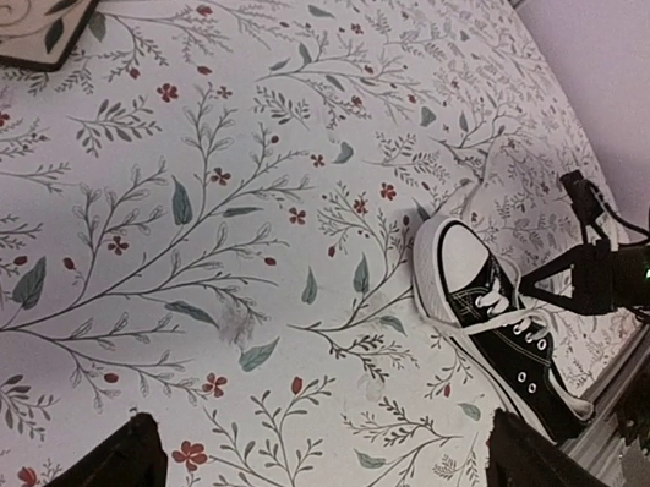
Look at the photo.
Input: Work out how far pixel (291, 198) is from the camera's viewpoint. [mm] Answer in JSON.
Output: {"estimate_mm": 305}
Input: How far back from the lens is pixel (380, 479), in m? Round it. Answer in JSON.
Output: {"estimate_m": 0.26}
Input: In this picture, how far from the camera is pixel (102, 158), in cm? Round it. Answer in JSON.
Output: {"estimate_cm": 25}
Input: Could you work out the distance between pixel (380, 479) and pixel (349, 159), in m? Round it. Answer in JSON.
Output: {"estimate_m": 0.25}
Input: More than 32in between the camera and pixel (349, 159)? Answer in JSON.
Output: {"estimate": false}
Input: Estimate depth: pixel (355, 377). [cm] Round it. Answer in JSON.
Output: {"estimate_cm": 28}
